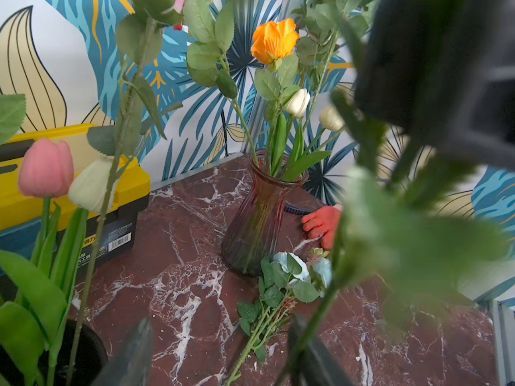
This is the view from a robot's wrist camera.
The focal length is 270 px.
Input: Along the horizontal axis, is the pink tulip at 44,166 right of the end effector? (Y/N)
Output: N
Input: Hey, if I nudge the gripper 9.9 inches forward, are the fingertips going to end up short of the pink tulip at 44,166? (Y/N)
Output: N
